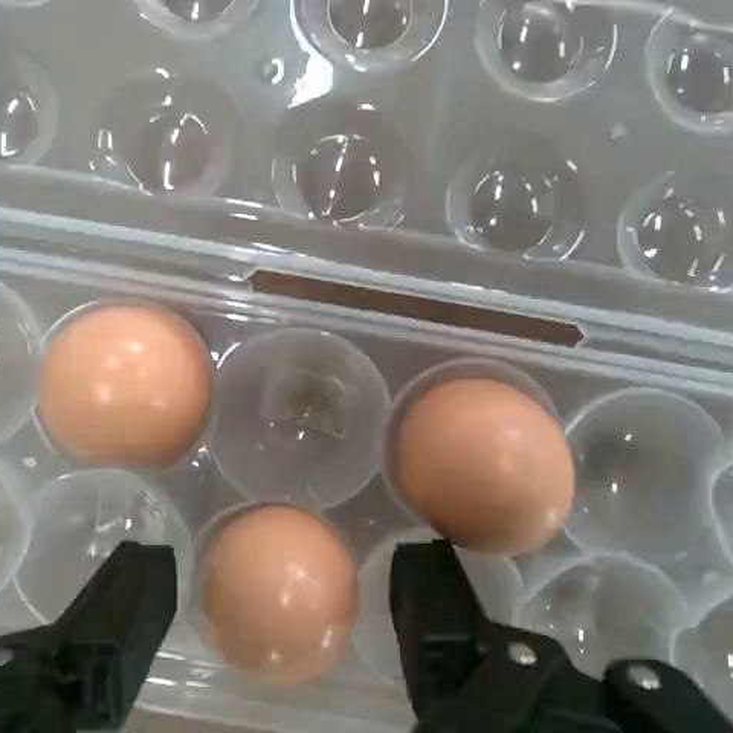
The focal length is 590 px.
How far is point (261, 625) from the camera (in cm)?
14.0
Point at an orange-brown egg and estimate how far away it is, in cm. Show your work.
Pixel: (481, 457)
Edge pixels: (408, 408), (562, 523)
Size in the image = sqrt((562 - 408)**2 + (523 - 408)**2) = 192 px
True size ~ 4.6 cm
Depth = focal length * true size / size in the image = 590 * 4.6 / 192 = 14.1 cm
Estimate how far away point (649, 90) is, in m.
0.160
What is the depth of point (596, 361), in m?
0.150
